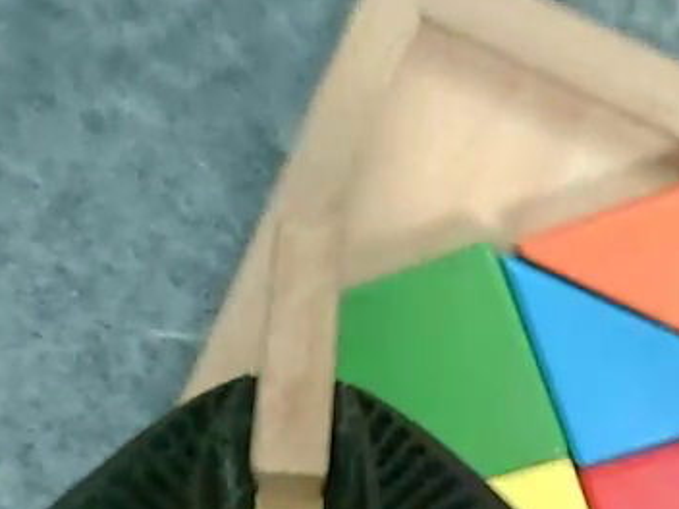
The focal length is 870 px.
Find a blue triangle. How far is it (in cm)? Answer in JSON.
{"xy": [629, 369], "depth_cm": 13.2}
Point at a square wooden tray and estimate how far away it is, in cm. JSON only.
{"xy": [369, 33], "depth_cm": 13.7}
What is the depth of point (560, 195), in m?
0.139
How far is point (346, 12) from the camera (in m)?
0.145
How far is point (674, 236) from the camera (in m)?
0.130
